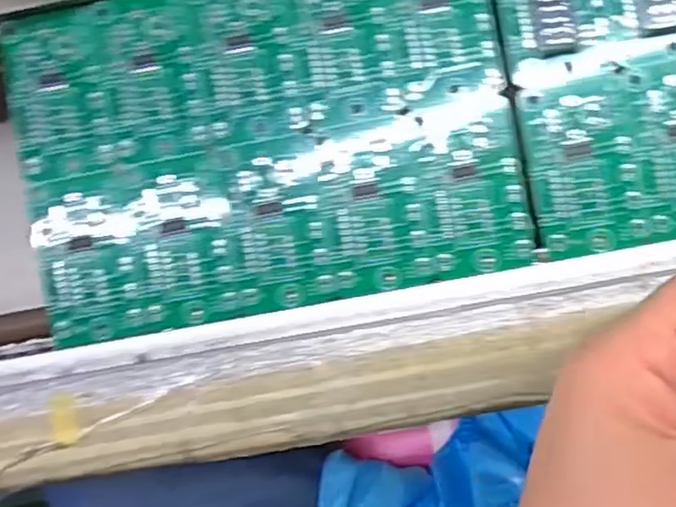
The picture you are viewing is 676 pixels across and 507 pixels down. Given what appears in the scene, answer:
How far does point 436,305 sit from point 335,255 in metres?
0.043

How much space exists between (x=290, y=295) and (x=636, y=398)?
5.40 inches

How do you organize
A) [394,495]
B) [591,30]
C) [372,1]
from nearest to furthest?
1. [591,30]
2. [372,1]
3. [394,495]

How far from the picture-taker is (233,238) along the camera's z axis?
261 mm

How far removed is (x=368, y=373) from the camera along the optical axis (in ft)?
0.778

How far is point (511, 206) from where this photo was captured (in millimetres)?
231

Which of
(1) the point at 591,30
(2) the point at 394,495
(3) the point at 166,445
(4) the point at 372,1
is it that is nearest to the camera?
(1) the point at 591,30

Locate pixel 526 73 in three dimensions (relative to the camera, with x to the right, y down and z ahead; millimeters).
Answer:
(66, -64, 226)

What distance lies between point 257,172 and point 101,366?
0.093 metres

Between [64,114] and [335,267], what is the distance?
11.8cm

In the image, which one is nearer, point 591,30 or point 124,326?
point 591,30

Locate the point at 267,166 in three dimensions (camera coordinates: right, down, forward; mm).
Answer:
(-24, -32, 255)

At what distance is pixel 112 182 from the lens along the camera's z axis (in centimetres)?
27.2

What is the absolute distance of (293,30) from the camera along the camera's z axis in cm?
25.0

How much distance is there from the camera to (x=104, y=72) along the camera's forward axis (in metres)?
0.272

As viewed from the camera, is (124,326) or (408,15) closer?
(408,15)

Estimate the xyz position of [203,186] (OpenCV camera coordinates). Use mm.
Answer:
(-47, -25, 262)

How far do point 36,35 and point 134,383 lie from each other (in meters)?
0.133

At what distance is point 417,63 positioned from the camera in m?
0.237

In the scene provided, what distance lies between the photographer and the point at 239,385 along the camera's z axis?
25.2cm

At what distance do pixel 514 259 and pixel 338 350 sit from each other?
69 mm

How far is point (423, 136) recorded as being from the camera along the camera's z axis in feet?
0.777

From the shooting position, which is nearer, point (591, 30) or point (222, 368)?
point (591, 30)
